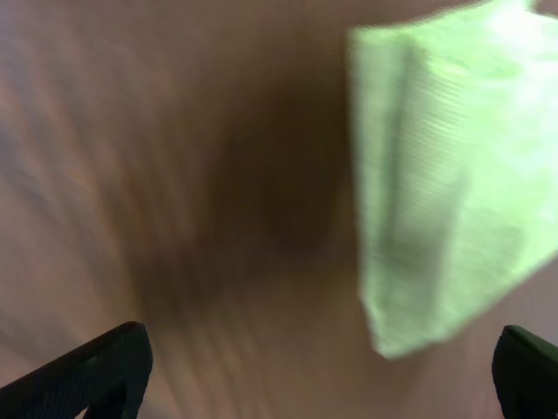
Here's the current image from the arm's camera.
Compute the depth of the surface at (116, 291) in camera coordinates.
a. 5.3 inches
b. 1.2 inches
c. 2.5 inches
d. 0.6 inches
a
distance camera the surface at (222, 279)
a. 6.0 inches
b. 3.7 inches
a
Is the distance from the camera to the surface at (353, 322) smaller than the distance from the camera to the surface at (297, 265)?
a. No
b. Yes
a
